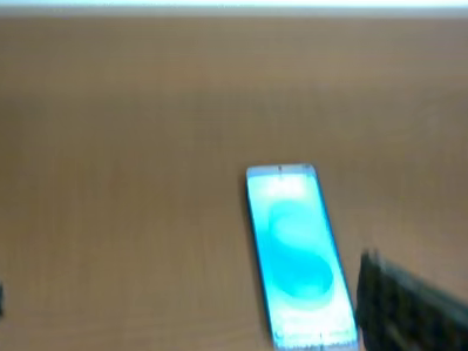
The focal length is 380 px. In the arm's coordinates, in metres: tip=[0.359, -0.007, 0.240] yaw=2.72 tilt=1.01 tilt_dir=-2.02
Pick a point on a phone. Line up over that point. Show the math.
Phone: at (305, 291)
Going straight down, the gripper lands at: (163, 348)
Gap right in the image ~ 0.122 m
Gap up in the image ~ 0.045 m
Image right, in the arm's axes = (cos(yaw), sin(yaw)) = (cos(2.72), sin(2.72)) = (-0.912, 0.409)
Image up, in the arm's axes = (-sin(yaw), cos(yaw)) = (-0.409, -0.912)
Move = gap right * image right + gap up * image up = 0.122 * (-0.912, 0.409) + 0.045 * (-0.409, -0.912) = (-0.130, 0.009) m
Target = tip + move = (0.359, -0.007) + (-0.130, 0.009) = (0.229, 0.002) m
Length of the move = sqrt((-0.130)**2 + 0.009**2) = 0.130 m
Lined up before moving (within 0.02 m)? 0.130 >= 0.02, so no
